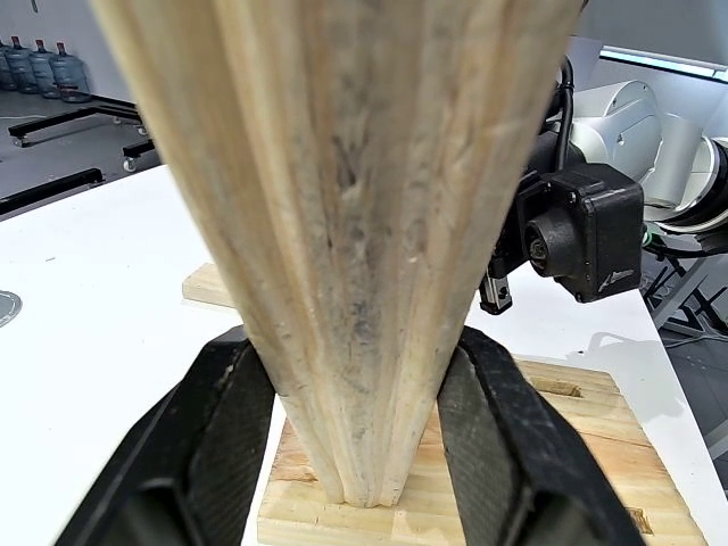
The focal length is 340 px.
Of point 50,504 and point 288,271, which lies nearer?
point 288,271

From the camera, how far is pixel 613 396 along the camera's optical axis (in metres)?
0.234

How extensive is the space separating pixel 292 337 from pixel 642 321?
448 mm

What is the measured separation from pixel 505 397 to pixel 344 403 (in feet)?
0.123

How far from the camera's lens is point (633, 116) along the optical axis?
0.189m

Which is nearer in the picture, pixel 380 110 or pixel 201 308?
pixel 380 110

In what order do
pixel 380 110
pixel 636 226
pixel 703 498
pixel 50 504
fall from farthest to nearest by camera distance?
pixel 703 498, pixel 50 504, pixel 636 226, pixel 380 110

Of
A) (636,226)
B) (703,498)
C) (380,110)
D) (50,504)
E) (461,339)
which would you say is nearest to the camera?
(380,110)

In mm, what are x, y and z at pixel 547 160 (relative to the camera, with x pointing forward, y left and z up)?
(172, -91, 68)

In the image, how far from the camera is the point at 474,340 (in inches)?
2.89

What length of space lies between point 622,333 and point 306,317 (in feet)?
1.340

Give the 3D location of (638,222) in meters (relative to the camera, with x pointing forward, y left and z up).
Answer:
(0.119, -0.095, 0.026)

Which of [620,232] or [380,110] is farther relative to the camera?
[620,232]

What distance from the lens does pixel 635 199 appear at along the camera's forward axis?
118 millimetres

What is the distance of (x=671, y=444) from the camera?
10.44 inches

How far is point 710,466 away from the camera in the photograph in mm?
254

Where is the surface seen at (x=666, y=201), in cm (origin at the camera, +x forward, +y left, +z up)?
(22.6, -19.8, 6.3)

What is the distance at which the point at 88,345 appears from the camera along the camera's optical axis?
0.255 metres

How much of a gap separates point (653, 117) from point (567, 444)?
0.232 metres

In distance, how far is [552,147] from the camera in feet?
0.576

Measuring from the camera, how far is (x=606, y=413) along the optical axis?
224 millimetres

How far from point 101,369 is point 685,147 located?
0.407 m
